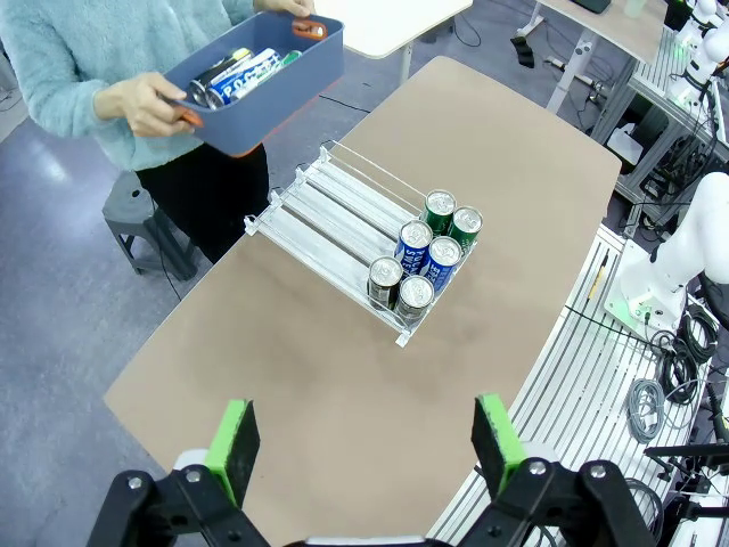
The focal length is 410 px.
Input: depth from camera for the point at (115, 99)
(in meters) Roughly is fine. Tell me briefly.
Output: It's 0.50m away.
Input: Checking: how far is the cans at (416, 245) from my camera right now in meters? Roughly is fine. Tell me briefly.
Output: Roughly 0.62m from the viewpoint.
